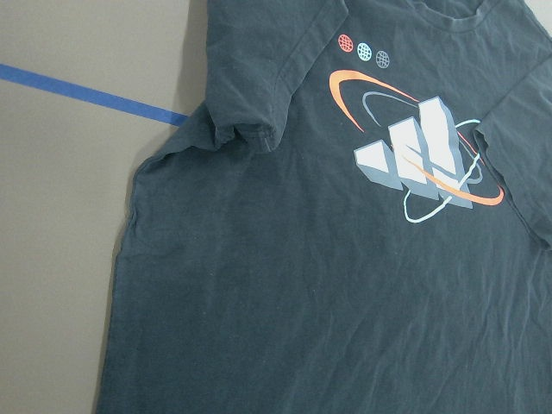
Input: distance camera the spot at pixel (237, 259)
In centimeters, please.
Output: Around 31.7 cm.
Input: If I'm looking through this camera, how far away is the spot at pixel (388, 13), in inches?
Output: Around 16.1 in.
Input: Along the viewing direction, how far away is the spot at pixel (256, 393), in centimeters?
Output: Around 31.4 cm.
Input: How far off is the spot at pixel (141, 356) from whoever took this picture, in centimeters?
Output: Around 28.0 cm.
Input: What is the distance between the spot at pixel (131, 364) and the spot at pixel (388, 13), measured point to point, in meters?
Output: Around 0.398 m.
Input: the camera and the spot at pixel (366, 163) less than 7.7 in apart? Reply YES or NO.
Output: NO.
